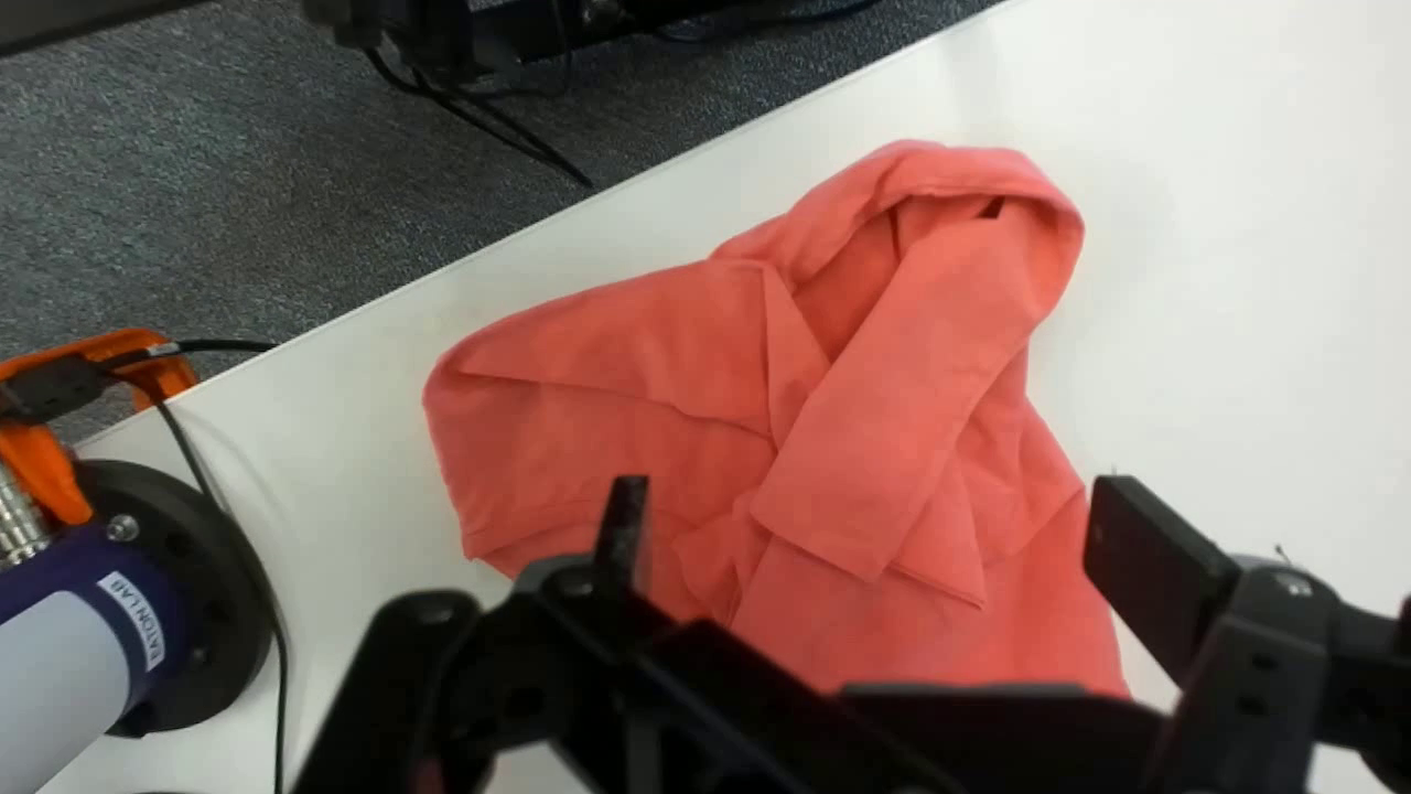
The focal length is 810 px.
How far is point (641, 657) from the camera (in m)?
0.092
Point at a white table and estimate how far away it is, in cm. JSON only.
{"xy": [1246, 243], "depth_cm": 37.1}
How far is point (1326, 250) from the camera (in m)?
0.372
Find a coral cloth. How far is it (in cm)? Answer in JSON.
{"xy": [838, 463], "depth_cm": 35.8}
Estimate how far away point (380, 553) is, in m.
0.435
